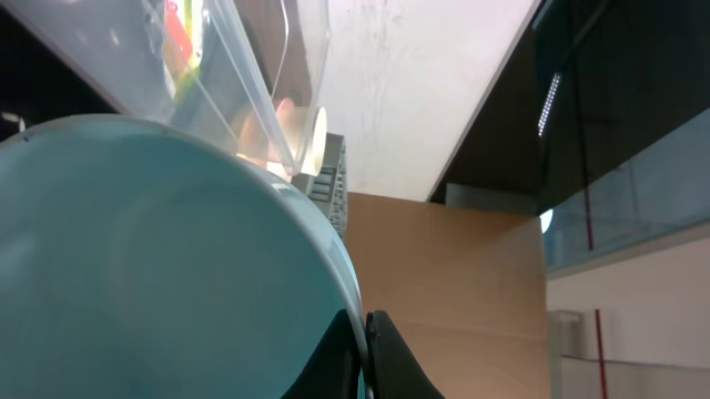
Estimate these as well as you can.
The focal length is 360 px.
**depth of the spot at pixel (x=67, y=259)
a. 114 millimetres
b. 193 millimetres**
a

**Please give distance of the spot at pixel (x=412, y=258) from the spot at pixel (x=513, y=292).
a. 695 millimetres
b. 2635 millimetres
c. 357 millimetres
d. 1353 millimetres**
c

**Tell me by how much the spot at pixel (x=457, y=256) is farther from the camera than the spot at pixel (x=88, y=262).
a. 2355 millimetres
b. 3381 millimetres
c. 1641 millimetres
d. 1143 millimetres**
d

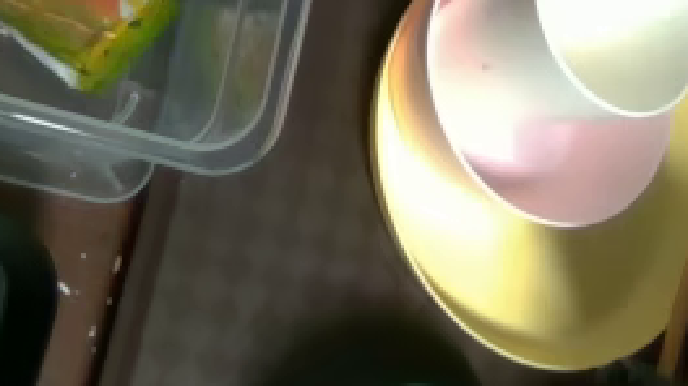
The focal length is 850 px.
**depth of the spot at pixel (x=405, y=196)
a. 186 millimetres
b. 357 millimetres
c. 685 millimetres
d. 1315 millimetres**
b

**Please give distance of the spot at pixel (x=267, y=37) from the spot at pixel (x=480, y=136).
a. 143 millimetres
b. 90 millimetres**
a

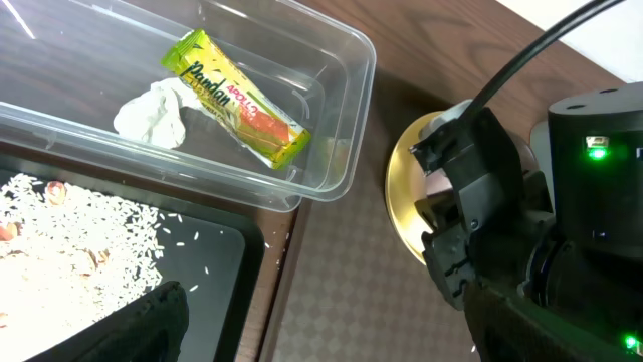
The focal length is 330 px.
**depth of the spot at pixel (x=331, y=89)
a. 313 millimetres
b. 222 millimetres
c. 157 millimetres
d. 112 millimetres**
a

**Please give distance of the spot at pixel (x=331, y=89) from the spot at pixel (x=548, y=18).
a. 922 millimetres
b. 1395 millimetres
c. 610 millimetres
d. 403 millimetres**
d

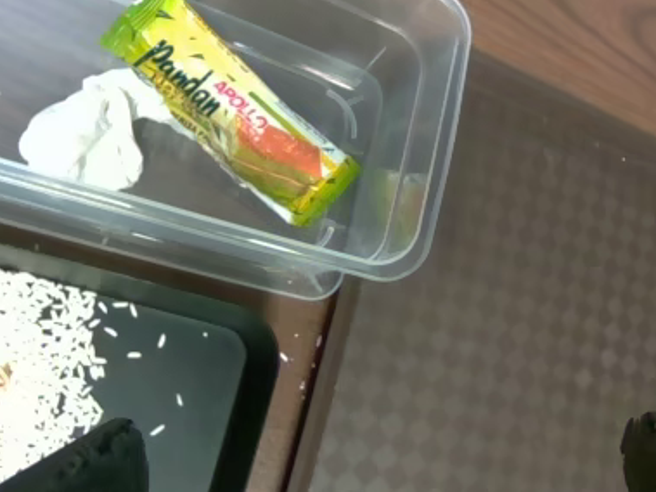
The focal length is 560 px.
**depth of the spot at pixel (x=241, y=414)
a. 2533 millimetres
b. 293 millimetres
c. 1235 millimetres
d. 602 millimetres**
b

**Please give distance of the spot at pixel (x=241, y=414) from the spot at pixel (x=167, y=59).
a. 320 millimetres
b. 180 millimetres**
b

